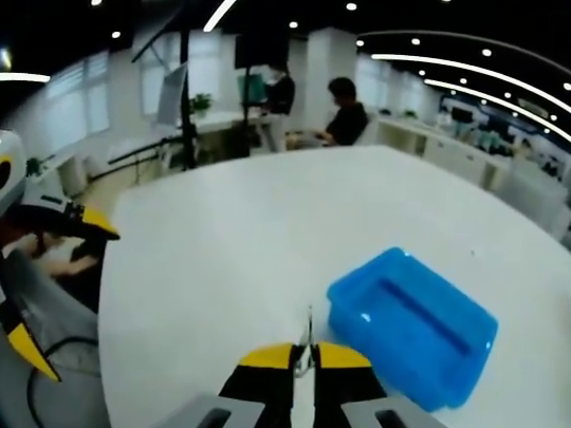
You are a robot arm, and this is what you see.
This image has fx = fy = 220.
(1) i need the depth for the surface at (316, 66)
Solution: 325.6 cm.
(2) Please verify whether the lens is less than 680 cm from the surface at (406, 107). True or false?
Solution: True.
(3) Compare the depth of the surface at (249, 310) and the surface at (335, 311); which is closer to the camera?
Solution: The surface at (335, 311).
(4) quick q: the surface at (277, 330) under 29 cm from the cam? True or false?
Solution: True.
(5) Tell me the distance from the viewpoint to the surface at (216, 244).
Solution: 34.1 cm.
(6) distance camera the surface at (278, 175)
Solution: 59.6 cm.
